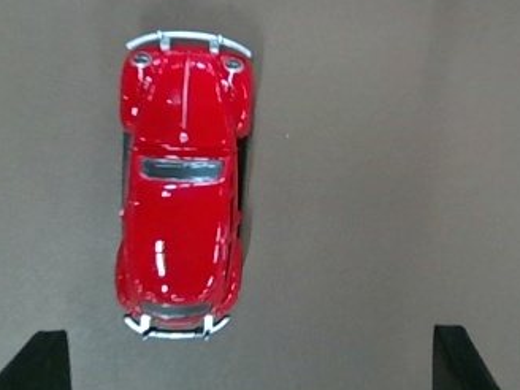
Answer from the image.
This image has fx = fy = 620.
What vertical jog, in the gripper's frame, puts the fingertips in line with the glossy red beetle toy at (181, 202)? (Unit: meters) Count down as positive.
-0.03
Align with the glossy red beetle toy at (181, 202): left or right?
left
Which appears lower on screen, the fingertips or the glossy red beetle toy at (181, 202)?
the fingertips
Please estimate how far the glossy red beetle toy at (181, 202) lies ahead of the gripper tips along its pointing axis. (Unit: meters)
0.04
